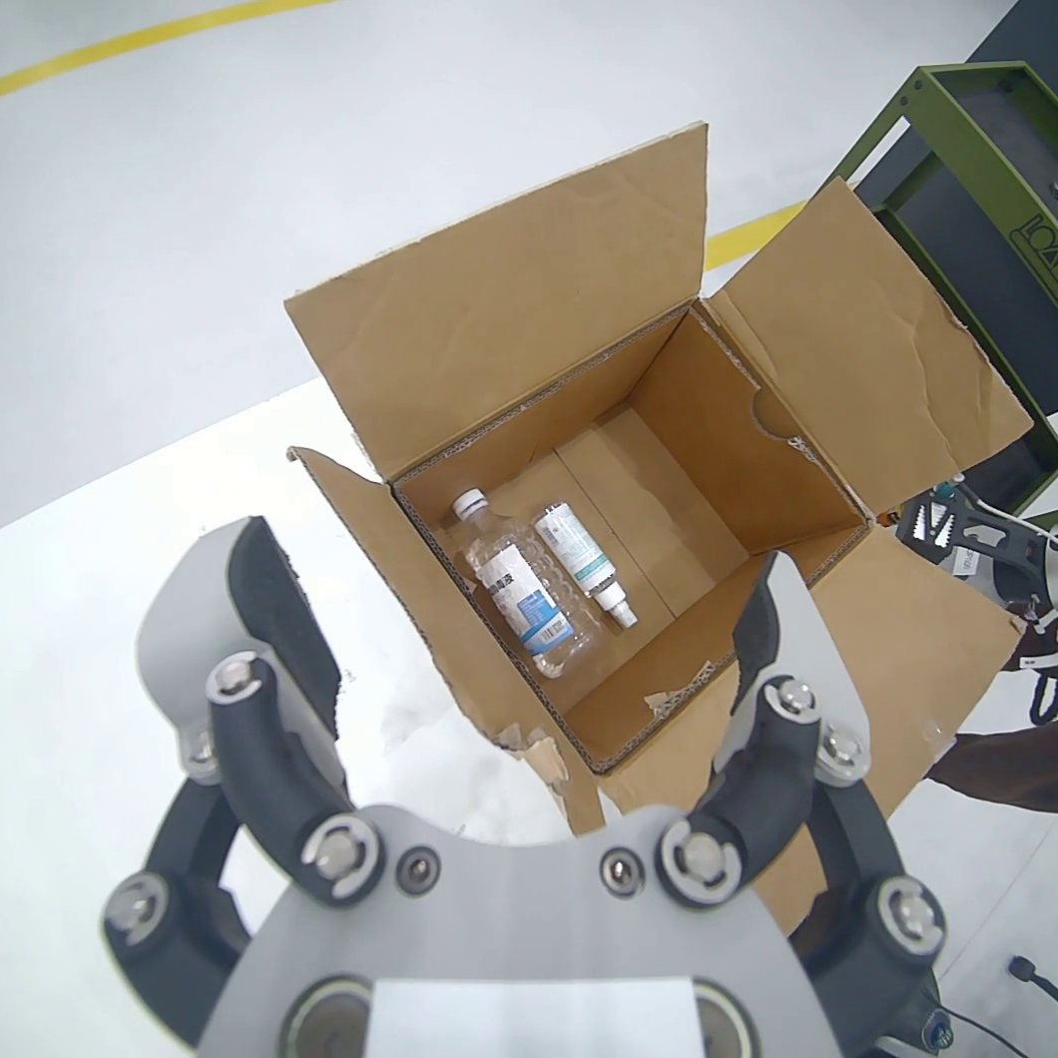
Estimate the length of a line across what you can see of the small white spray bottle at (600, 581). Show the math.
True span ≈ 14.0 cm
Edges: (546, 509), (633, 625)
Span in pixels = sqrt((633 - 546)^2 + (625 - 509)^2) = 145 px
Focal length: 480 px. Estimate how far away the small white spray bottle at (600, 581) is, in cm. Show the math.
Distance = focal length * true span / span in pixels = 480 * 14.0 / 145 = 46.3 cm
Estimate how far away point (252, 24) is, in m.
1.361
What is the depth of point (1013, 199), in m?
0.548
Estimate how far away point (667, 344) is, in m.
0.441
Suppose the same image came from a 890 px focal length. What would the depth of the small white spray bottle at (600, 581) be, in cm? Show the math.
Distance = focal length * true span / span in pixels = 890 * 14.0 / 145 = 85.9 cm
